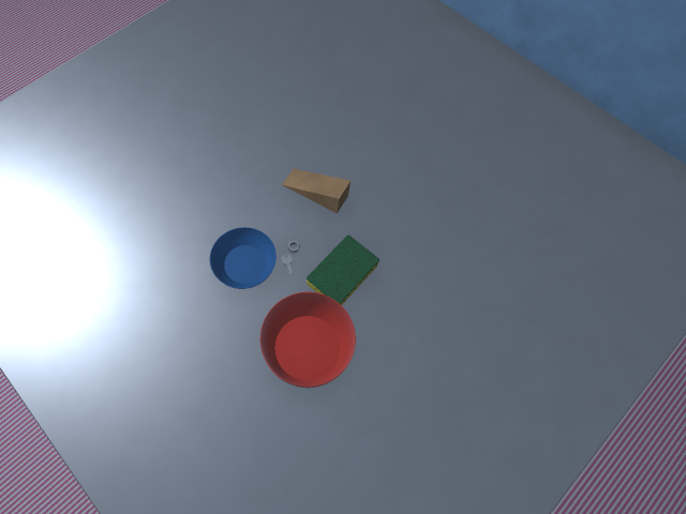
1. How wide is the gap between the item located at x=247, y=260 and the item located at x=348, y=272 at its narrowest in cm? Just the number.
6
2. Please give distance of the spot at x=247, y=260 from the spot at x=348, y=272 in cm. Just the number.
18
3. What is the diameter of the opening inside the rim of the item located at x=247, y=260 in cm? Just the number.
11
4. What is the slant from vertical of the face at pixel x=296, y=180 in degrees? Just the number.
66
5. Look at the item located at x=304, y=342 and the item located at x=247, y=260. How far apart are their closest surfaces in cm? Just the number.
6
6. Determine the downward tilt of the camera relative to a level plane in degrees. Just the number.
67
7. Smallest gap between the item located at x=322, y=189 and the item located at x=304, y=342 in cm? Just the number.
18
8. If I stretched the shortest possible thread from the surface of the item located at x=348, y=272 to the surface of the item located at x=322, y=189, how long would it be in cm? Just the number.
6
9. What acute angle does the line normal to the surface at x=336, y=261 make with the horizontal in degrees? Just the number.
90
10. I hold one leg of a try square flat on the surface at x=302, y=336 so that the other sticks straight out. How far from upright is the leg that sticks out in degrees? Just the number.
0
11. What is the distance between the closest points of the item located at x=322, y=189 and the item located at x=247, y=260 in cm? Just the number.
12
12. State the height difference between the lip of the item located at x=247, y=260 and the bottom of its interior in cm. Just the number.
3
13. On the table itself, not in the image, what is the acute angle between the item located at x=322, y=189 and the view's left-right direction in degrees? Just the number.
29
